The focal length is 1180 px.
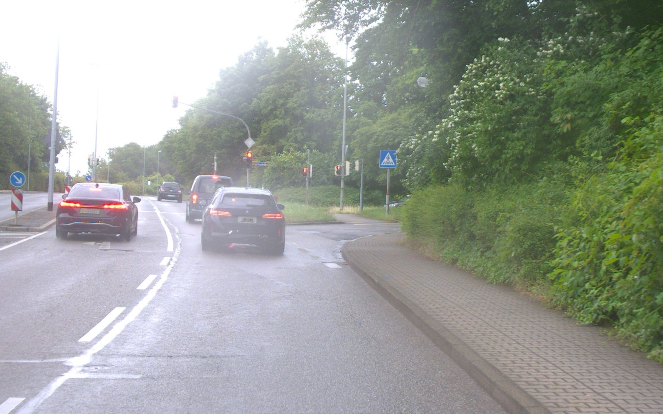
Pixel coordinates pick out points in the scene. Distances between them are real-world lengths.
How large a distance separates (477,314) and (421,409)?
5333 mm

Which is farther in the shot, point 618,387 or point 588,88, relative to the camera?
point 588,88

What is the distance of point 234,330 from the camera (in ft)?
41.3

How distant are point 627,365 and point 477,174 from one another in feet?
44.0

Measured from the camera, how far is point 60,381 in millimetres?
9194

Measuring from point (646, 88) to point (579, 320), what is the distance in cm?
693

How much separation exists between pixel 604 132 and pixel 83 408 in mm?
12543

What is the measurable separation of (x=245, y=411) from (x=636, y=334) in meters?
4.43

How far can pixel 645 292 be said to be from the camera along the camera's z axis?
33.8 ft

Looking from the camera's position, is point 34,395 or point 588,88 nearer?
point 34,395

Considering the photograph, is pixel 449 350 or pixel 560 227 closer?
pixel 449 350

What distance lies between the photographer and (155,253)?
2602 centimetres

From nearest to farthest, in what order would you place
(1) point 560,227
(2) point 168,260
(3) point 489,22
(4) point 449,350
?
(4) point 449,350, (1) point 560,227, (2) point 168,260, (3) point 489,22

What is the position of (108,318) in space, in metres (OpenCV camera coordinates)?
(-2.50, 1.31, 13.39)

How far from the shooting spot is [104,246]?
92.4 ft

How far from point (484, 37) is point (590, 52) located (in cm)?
379

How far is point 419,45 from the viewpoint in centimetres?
2655

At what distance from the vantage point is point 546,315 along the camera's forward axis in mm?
13621

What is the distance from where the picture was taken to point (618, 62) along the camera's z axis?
19790 millimetres

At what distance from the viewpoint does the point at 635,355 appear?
399 inches

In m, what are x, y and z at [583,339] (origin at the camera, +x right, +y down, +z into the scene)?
(2.43, 1.30, 11.33)

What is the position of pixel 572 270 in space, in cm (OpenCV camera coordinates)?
(272, 75, 1323)

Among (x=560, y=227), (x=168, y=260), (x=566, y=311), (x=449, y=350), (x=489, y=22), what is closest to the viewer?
(x=449, y=350)
